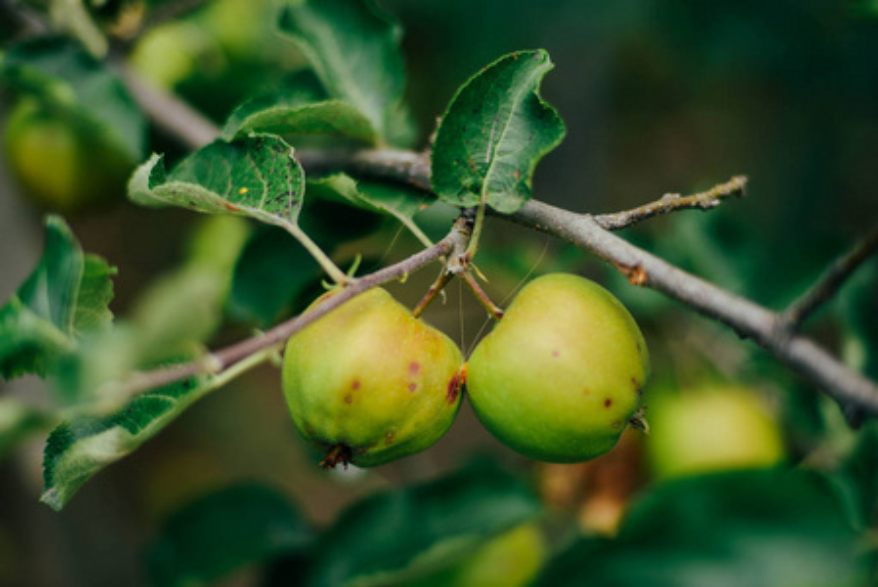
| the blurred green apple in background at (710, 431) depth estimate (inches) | 20.6 |
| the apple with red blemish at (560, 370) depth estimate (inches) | 12.8 |
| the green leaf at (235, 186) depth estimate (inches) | 14.2 |
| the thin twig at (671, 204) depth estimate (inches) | 13.3 |
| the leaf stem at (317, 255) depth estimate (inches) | 13.5 |
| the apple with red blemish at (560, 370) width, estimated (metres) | 0.052 |
